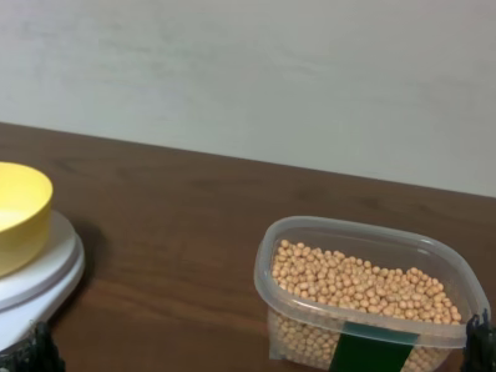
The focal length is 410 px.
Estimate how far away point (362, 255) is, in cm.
31.5
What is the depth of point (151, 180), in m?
0.525
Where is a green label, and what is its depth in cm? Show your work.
Pixel: (370, 360)
Opposite edges: (338, 342), (403, 363)
Apparent span = √((403 - 338)² + (363 - 342)²) = 68 px
True span ≈ 4.6 cm
Depth = focal length · true span / apparent span = 410 · 4.6 / 68 = 27.7 cm
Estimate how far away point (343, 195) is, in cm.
53.1
